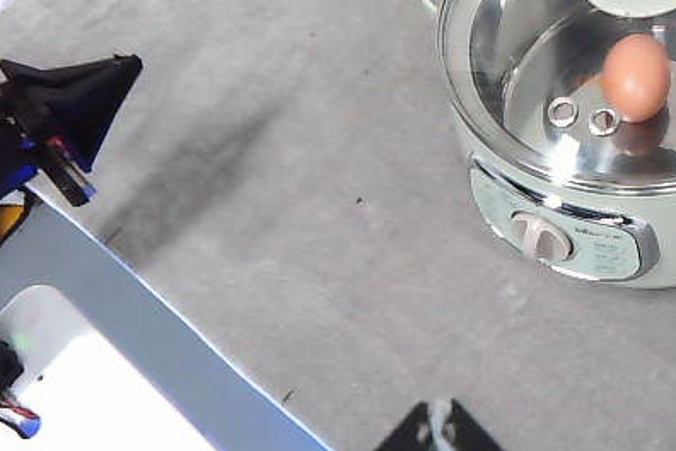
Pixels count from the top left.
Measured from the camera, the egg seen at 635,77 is 45 cm away.
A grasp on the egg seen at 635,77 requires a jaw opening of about 4 cm.
